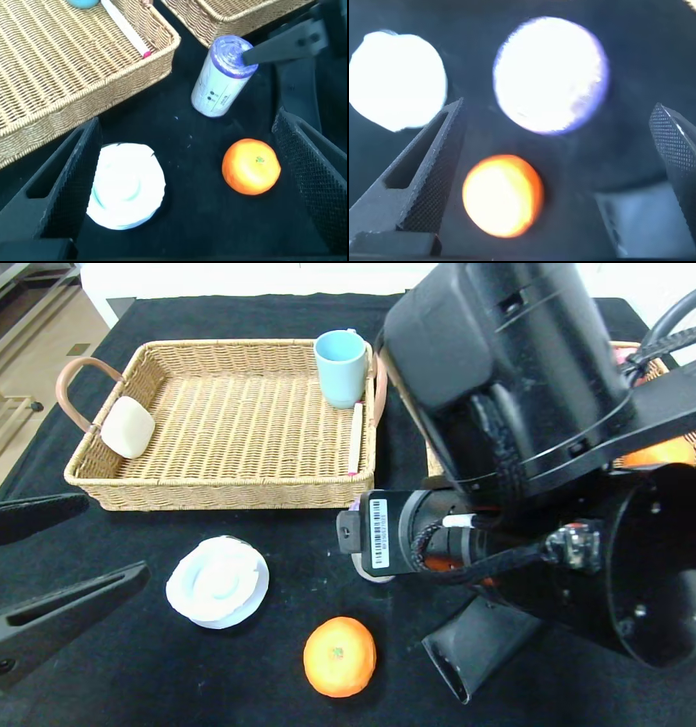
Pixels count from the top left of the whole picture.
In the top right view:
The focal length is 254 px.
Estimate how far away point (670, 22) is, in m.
0.219
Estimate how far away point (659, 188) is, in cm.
23.5
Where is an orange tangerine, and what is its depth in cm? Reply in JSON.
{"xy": [503, 194], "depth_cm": 22.7}
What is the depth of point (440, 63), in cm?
27.2
